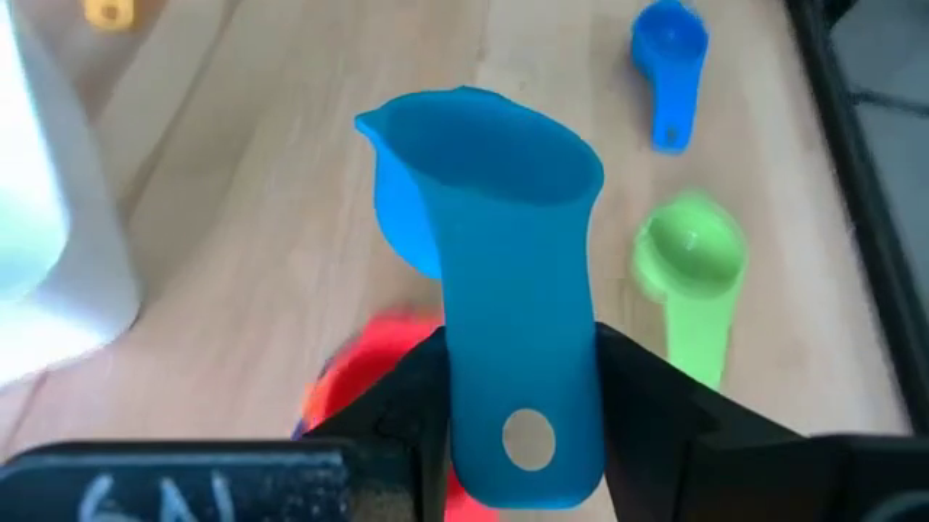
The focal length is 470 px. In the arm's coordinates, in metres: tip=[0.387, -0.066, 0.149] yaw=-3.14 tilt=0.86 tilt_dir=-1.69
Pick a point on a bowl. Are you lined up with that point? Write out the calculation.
Bowl: at (472, 161)
Spot straight below the gripper: (512, 343)
Error right in the picture ≈ -0.012 m
Error up in the picture ≈ 0.040 m
Picture right, in the arm's axes = (cos(yaw), sin(yaw)) = (cos(-3.14), sin(-3.14)) = (-1.000, -0.002)
Picture up, in the arm's axes = (-sin(yaw), cos(yaw)) = (0.002, -1.000)
Move = error right × picture right + error up × picture up = -0.012 × (-1.000, -0.002) + 0.040 × (0.002, -1.000) = (0.012, -0.040) m
New position = tip + move = (0.387, -0.066) + (0.012, -0.040) = (0.399, -0.106) m
Distance to move = √(0.012² + (-0.040)²) = 0.042 m
Lined up (within 0.02 m)? 0.042 ≥ 0.02, so no
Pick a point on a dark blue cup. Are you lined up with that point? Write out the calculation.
Dark blue cup: at (668, 51)
Spot straight below the gripper: (512, 343)
Error right in the picture ≈ 0.164 m
Error up in the picture ≈ 0.289 m
Picture right, in the arm's axes = (cos(yaw), sin(yaw)) = (cos(-3.14), sin(-3.14)) = (-1.000, -0.002)
Picture up, in the arm's axes = (-sin(yaw), cos(yaw)) = (0.002, -1.000)
Move = error right × picture right + error up × picture up = 0.164 × (-1.000, -0.002) + 0.289 × (0.002, -1.000) = (-0.163, -0.289) m
New position = tip + move = (0.387, -0.066) + (-0.163, -0.289) = (0.224, -0.355) m
Distance to move = √((-0.163)² + (-0.289)²) = 0.332 m
Lined up (within 0.02 m)? 0.332 ≥ 0.02, so no
